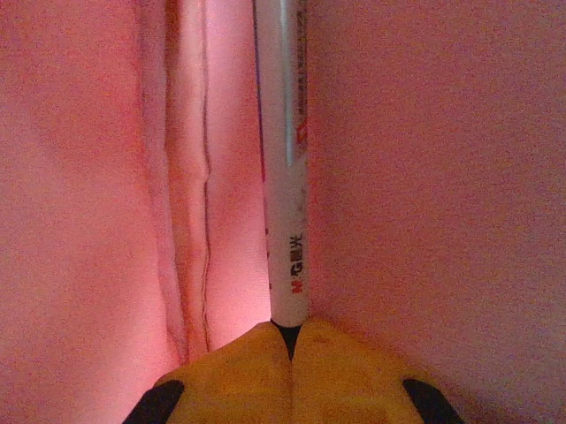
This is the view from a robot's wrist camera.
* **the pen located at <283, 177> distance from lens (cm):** 7
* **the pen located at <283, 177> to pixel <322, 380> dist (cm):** 4
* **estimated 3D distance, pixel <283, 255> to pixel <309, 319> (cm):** 2
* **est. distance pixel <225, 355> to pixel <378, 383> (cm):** 3
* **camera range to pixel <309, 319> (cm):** 9
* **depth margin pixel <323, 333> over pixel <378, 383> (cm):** 2
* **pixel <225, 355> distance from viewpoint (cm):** 7
